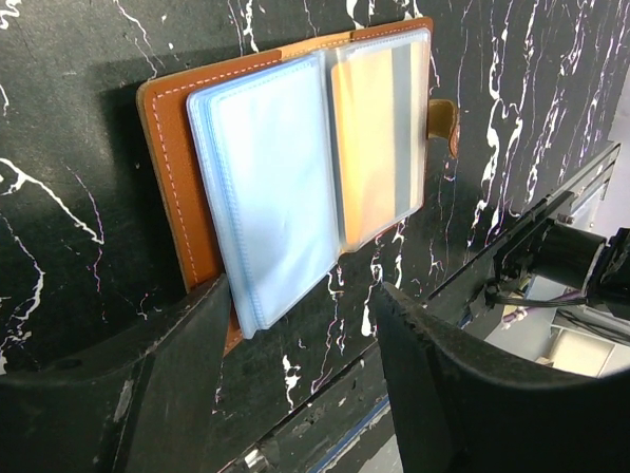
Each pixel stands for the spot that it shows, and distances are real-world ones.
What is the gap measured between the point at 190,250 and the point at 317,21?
3.95 inches

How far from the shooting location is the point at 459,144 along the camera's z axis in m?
0.275

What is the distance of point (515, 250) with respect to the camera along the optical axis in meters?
0.417

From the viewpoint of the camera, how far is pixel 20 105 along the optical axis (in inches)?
4.00

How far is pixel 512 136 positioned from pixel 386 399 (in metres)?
0.233

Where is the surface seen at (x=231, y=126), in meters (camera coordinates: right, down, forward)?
(-0.026, -0.035, 0.129)

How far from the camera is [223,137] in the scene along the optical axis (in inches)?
5.05

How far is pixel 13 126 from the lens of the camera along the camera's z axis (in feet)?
0.334

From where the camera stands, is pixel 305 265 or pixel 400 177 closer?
pixel 305 265

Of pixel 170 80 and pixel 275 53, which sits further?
pixel 275 53

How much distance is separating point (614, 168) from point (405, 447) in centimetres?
71.2

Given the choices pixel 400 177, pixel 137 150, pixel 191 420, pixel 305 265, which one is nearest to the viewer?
pixel 191 420

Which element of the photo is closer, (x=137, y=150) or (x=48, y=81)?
(x=48, y=81)

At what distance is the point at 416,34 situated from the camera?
186mm

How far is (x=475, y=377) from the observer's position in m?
0.065

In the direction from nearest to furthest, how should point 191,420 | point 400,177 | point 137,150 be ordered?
point 191,420 → point 137,150 → point 400,177

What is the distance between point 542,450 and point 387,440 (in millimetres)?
346

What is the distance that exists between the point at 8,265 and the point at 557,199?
0.532 m

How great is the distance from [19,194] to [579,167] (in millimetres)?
591

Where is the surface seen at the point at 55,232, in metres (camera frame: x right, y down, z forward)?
(-0.075, -0.001, 0.117)

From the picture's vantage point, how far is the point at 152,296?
0.147 metres

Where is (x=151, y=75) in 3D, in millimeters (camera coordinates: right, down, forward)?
(-49, -48, 122)

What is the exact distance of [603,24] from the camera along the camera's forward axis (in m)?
0.405
